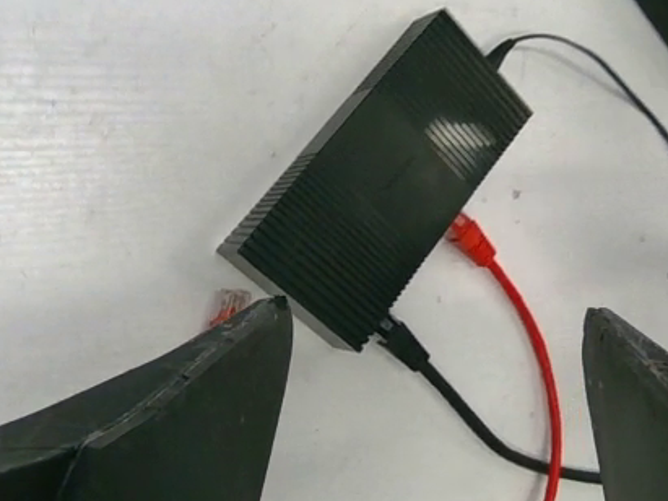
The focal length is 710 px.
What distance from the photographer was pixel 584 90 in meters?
0.366

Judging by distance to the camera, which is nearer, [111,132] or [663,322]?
[111,132]

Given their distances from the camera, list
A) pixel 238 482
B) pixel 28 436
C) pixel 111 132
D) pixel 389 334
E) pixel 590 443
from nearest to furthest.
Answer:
pixel 28 436 < pixel 238 482 < pixel 111 132 < pixel 389 334 < pixel 590 443

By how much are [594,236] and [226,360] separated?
11.82 inches

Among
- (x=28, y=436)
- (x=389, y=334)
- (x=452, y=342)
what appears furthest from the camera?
(x=452, y=342)

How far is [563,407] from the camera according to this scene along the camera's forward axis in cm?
36.3

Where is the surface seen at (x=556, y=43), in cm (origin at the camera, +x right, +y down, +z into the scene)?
(11.8, -11.1, 35.8)

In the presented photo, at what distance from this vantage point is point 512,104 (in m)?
0.316

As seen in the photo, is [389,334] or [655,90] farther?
[655,90]

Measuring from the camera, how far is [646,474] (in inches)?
3.65

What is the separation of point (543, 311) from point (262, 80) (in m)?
0.182

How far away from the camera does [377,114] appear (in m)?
0.291

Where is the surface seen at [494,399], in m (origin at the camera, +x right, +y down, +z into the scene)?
(0.081, 0.075, 0.346)

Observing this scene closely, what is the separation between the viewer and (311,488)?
311 millimetres

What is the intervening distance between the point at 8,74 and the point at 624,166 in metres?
0.298

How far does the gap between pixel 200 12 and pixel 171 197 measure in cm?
7.5

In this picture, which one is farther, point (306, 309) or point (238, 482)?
point (306, 309)

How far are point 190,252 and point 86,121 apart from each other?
0.200 feet

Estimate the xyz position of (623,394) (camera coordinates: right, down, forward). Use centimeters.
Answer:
(4.6, 2.3, 10.6)

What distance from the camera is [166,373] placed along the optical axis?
10.7cm

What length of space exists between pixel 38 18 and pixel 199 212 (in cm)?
8.8

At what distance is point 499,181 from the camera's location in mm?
345

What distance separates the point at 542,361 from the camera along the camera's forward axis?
353mm
